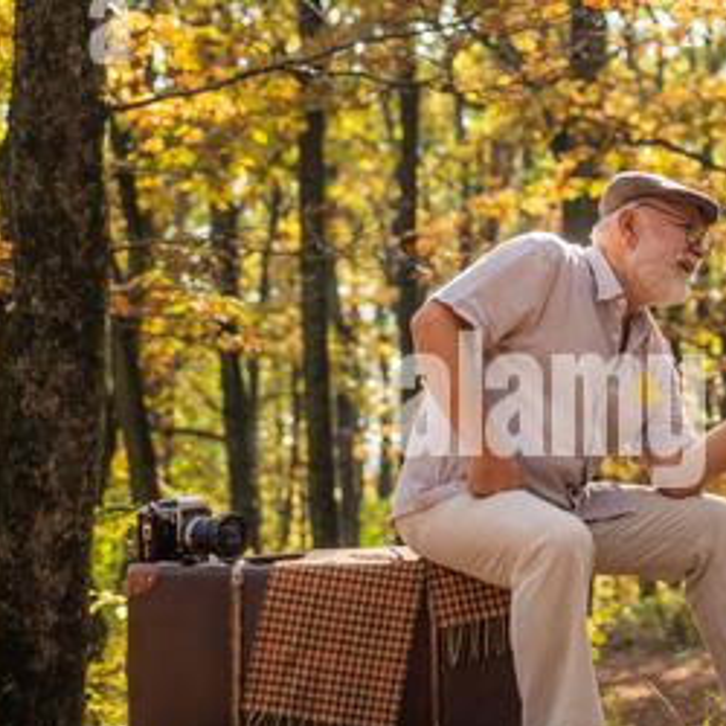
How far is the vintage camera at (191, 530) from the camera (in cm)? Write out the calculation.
Opposite edges: (135, 530), (247, 530)
True size ≈ 37.6 cm
Size in pixels = 247 - 135 = 112 px
Focal length ≈ 1550 px
Distance = focal length · true size / size in pixels = 1550 · 37.6 / 112 = 520.4 cm
